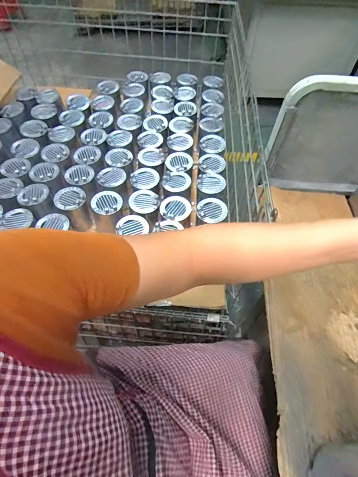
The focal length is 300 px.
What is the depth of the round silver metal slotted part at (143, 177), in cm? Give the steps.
Edges: (129, 178), (159, 178)
Actual size: about 9.2 cm
Size in pixels = 159 - 129 = 30 px
Depth = focal length * actual size / size in pixels = 300 * 9.2 / 30 = 92.0 cm
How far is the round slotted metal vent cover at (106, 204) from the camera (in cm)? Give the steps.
Edges: (90, 203), (122, 203)
Actual size: about 9.3 cm
Size in pixels = 122 - 90 = 32 px
Depth = focal length * actual size / size in pixels = 300 * 9.3 / 32 = 87.2 cm
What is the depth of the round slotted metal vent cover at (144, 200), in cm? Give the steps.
Edges: (128, 202), (160, 202)
Actual size: about 9.3 cm
Size in pixels = 160 - 128 = 32 px
Depth = focal length * actual size / size in pixels = 300 * 9.3 / 32 = 87.2 cm
